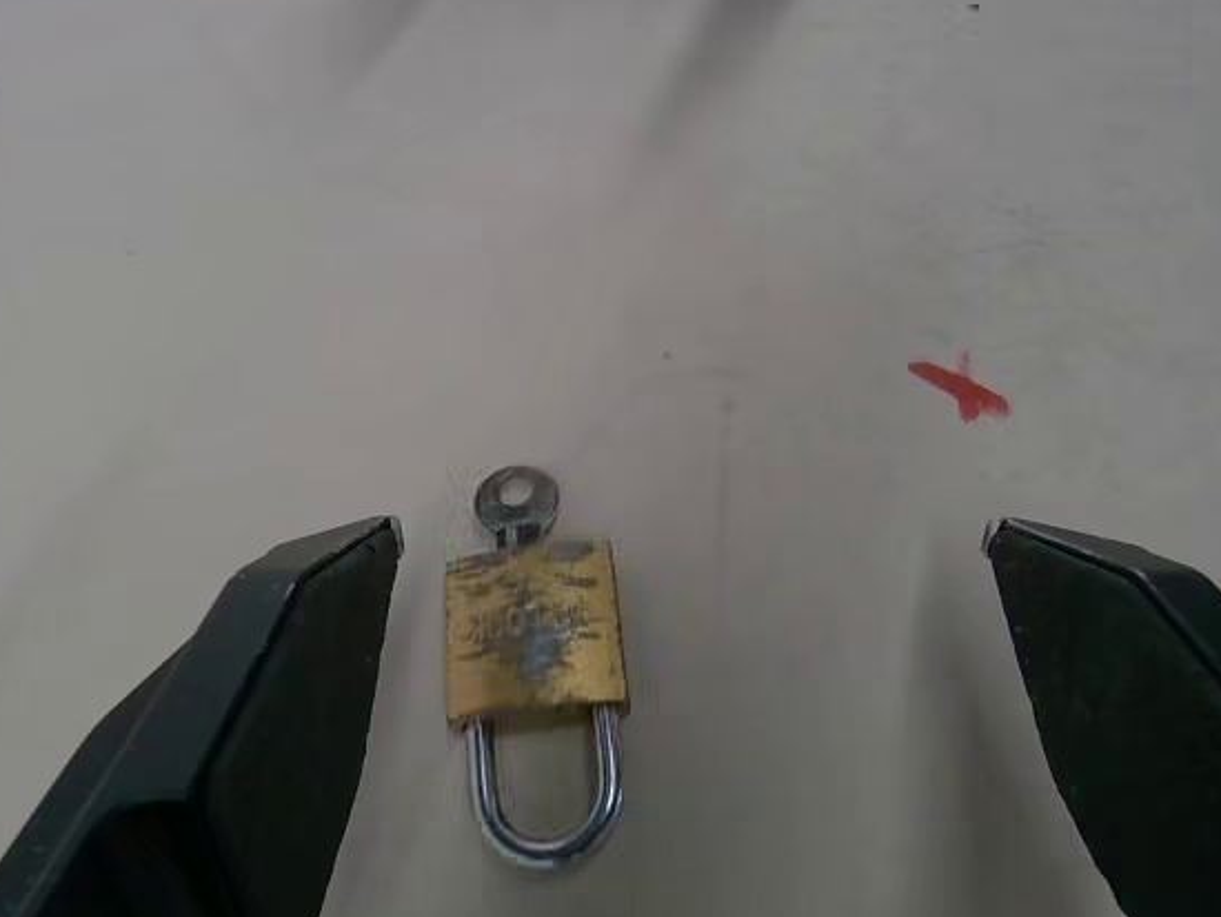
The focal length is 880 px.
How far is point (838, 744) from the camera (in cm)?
10.5
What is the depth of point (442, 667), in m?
0.115
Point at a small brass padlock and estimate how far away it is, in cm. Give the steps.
Position in the image: (531, 607)
Opposite edges: (537, 469), (537, 867)
Size in pixels = 867 - 469 = 398 px
True size ≈ 5.4 cm
Distance = focal length · true size / size in pixels = 880 · 5.4 / 398 = 11.9 cm
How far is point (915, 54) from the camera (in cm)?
16.4
